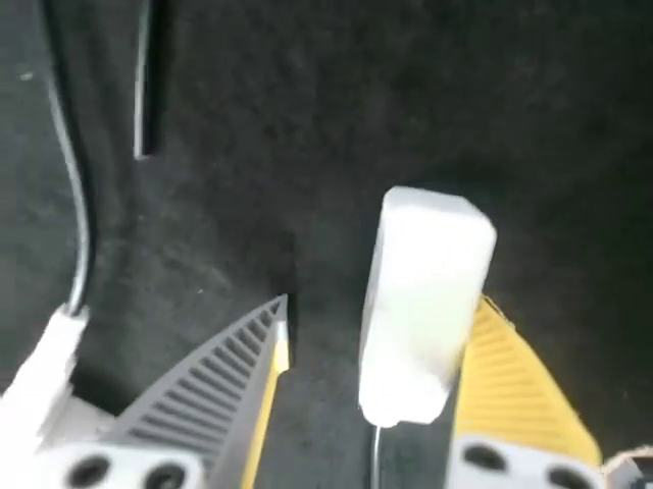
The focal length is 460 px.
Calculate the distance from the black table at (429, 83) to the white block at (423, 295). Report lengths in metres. approximately 0.048 metres
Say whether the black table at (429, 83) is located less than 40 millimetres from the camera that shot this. no
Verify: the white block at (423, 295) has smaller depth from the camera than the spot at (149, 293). yes
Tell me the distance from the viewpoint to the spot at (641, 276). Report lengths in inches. approximately 4.8 inches
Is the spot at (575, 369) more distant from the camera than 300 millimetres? no
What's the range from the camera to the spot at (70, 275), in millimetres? approximately 131 millimetres
